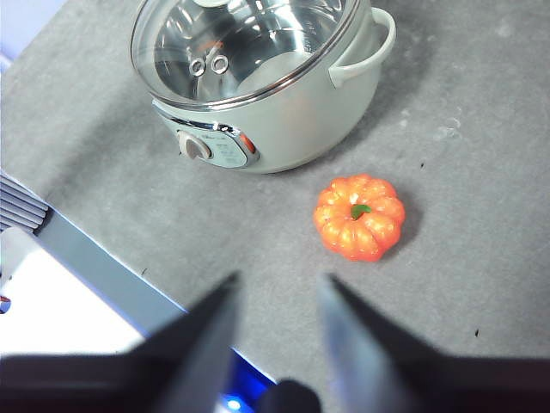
| true width of the orange pumpkin (cm) | 7.8 |
| distance the orange pumpkin @ [359, 212] to the pot @ [256, 96] (cm) | 13.5 |
| distance from camera to the pot (cm) | 32.3 |
